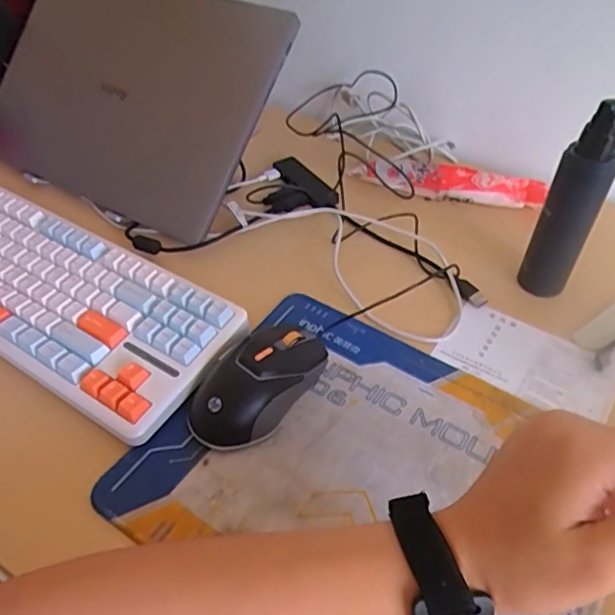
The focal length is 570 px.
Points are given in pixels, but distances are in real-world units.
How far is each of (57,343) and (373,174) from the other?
38.2 centimetres

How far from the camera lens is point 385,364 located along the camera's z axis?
18.10 inches

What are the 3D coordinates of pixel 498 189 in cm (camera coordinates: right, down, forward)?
(20.1, -12.4, 60.8)

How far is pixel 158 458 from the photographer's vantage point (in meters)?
0.399

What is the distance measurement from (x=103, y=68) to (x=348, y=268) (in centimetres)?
41.3

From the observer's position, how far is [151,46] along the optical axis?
0.703 meters

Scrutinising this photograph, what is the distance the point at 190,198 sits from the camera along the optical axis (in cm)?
95.9

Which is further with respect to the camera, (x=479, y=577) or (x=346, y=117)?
(x=346, y=117)

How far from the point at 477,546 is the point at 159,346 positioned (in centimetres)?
27.0

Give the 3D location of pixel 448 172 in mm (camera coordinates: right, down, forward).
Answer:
(155, -150, 636)

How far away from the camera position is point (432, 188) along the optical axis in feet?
2.074

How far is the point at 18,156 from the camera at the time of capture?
0.765 metres

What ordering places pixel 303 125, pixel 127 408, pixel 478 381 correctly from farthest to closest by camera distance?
pixel 303 125
pixel 478 381
pixel 127 408

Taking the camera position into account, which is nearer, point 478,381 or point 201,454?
point 201,454

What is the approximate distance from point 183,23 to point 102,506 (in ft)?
1.907

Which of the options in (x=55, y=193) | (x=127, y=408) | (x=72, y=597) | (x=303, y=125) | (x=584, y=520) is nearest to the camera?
(x=584, y=520)

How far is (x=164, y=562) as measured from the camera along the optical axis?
0.279m

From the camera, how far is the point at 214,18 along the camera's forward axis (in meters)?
0.692

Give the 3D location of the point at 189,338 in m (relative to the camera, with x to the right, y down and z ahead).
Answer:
(-0.091, 0.024, 0.437)

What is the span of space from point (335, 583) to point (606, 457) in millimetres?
130

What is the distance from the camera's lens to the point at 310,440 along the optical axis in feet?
1.344

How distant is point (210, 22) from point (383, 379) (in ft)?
1.681
